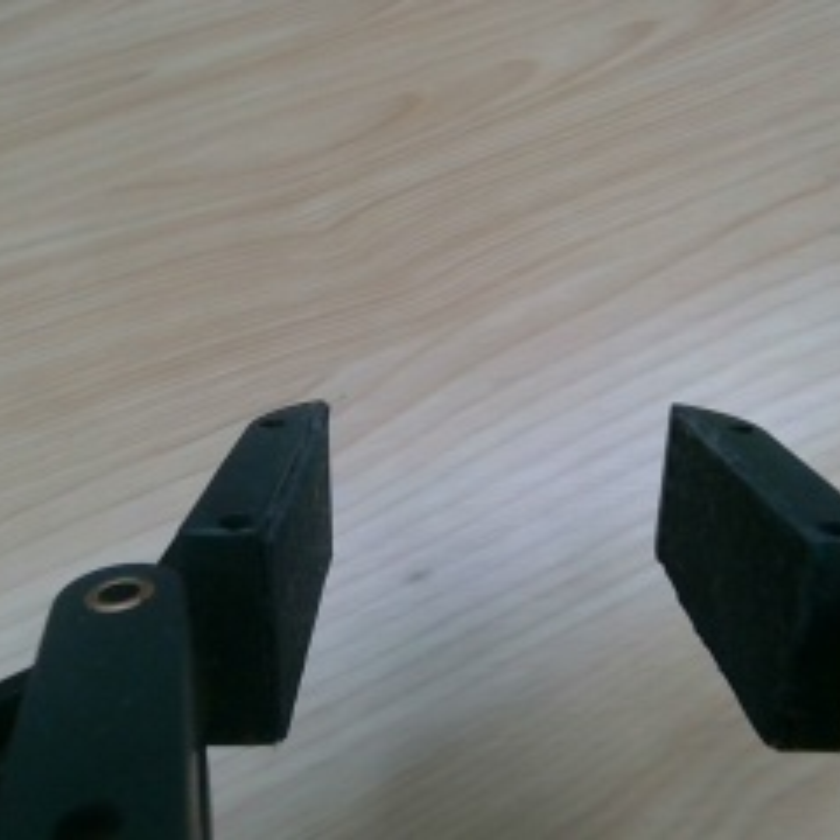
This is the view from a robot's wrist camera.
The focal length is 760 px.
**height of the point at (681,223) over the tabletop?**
0.0 cm

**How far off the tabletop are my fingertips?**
4.7 cm

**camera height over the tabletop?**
14.6 cm

